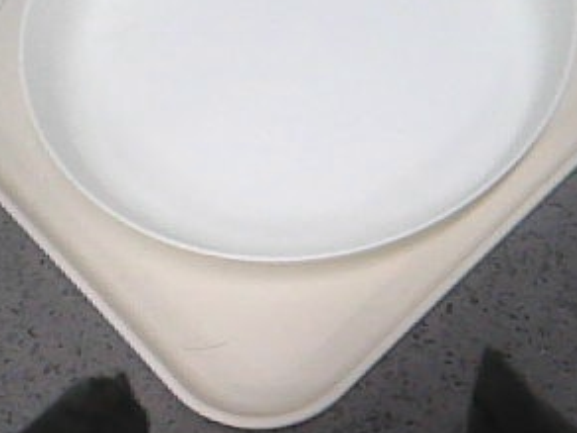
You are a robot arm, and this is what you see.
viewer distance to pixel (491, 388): 111 mm
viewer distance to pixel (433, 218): 289 mm
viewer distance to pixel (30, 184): 324 mm
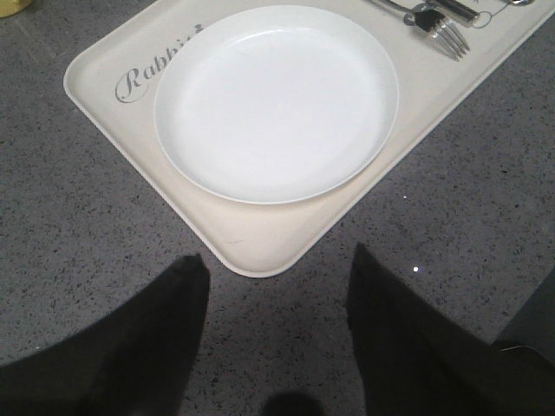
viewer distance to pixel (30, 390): 60 mm
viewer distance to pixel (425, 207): 290 mm
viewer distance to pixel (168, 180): 318 mm
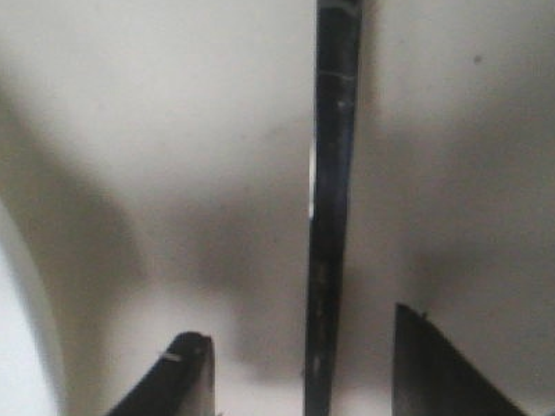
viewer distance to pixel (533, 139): 121 mm
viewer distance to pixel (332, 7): 116 mm
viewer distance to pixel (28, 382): 143 mm
